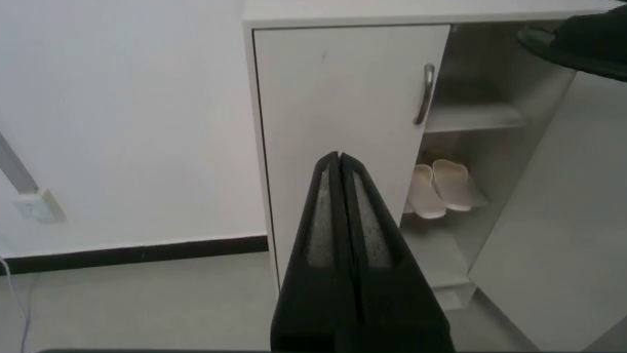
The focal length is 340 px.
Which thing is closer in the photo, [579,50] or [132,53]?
[579,50]

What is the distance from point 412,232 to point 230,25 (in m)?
0.78

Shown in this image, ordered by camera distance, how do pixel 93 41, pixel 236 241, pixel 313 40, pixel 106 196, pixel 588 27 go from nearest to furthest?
pixel 588 27
pixel 313 40
pixel 93 41
pixel 106 196
pixel 236 241

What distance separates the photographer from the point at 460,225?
1.01 metres

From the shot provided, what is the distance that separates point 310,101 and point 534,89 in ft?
1.66

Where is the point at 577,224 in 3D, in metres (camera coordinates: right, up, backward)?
(0.502, -0.091, -0.635)

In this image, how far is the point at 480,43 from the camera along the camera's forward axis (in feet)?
2.75

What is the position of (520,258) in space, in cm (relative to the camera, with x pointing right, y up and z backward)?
(48.2, -19.0, -77.7)

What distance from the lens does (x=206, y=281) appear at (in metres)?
1.10

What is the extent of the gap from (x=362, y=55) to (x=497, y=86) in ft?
1.65

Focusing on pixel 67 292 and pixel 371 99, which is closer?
pixel 371 99

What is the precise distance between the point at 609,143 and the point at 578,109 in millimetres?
78

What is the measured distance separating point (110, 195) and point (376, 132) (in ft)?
2.64

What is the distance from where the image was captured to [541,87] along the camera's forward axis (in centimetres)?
67.7

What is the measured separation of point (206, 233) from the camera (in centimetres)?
110.7

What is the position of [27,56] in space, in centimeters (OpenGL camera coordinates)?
(-61.0, 25.4, -70.9)

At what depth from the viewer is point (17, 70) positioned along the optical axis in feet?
2.37

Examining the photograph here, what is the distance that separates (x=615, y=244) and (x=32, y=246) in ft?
4.87

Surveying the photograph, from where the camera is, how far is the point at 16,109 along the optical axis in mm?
774

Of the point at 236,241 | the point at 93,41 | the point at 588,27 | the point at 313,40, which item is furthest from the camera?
the point at 236,241

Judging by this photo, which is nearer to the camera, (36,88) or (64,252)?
(36,88)

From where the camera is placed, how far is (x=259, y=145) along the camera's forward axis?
52.9 centimetres

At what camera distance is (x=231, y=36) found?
2.426 ft
